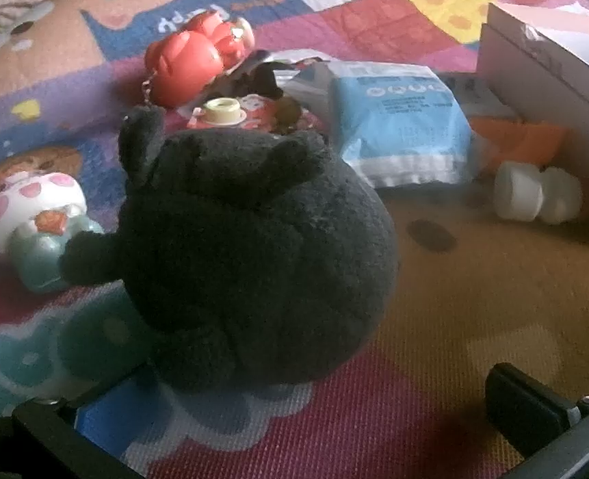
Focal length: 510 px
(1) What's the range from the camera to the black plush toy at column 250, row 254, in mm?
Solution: approx. 127 mm
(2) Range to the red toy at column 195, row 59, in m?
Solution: approx. 0.311 m
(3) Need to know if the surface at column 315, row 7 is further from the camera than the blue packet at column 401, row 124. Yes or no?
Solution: yes
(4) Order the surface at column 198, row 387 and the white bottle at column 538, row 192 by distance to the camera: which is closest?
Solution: the surface at column 198, row 387
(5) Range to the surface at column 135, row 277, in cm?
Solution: approx. 14.0 cm
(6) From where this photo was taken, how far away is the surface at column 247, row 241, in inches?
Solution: approx. 5.0 in
